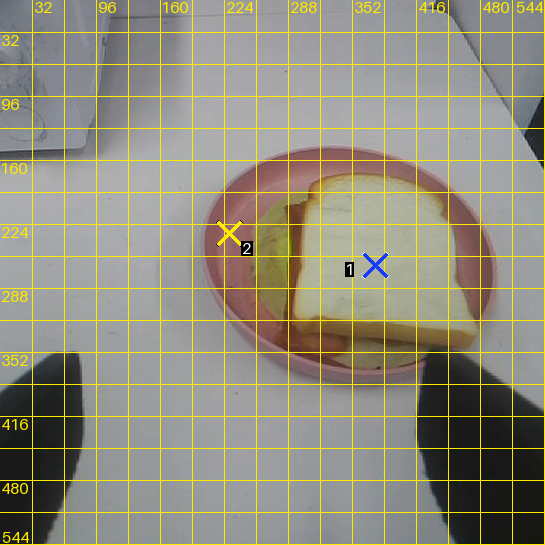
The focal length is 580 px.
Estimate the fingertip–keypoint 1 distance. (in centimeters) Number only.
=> 27.2
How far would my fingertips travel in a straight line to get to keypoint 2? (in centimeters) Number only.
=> 33.4
